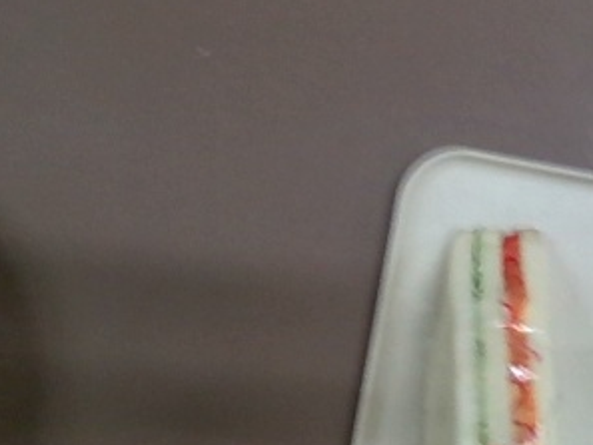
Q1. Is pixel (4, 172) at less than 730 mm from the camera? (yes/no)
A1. Yes.

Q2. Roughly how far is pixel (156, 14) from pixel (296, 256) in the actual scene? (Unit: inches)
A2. Around 6.2 in, point to point.

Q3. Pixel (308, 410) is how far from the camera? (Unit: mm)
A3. Maybe 448 mm.

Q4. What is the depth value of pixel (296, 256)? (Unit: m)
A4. Roughly 0.447 m from the viewpoint.

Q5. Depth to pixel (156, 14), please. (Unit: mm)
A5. Roughly 455 mm.

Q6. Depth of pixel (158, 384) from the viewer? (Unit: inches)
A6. The depth is 18.0 in.

